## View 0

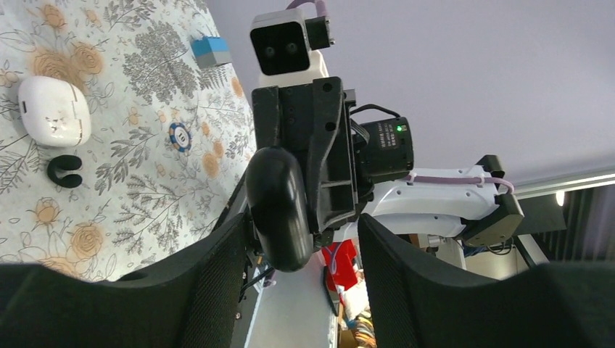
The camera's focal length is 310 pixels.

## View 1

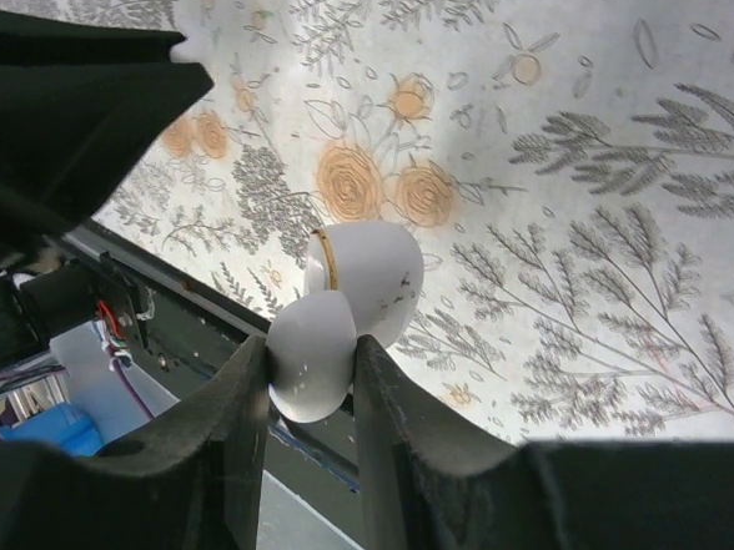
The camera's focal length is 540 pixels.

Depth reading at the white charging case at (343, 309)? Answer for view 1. about 12.9 centimeters
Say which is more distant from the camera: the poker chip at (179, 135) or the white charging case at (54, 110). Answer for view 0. the poker chip
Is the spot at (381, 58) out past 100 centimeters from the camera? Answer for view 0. no
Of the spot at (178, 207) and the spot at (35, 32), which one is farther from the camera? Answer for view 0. the spot at (178, 207)
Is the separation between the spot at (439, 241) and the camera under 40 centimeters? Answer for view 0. no
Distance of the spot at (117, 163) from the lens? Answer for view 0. about 30.4 centimeters
